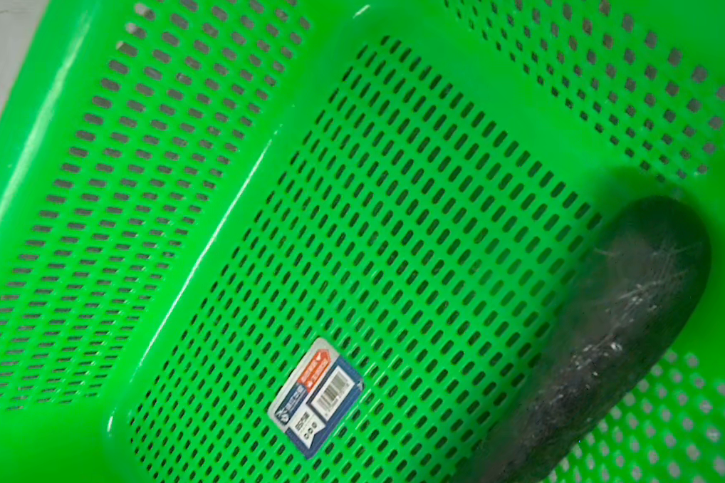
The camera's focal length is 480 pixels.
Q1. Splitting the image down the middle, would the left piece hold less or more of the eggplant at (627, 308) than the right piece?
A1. less

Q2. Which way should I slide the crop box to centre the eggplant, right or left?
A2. right

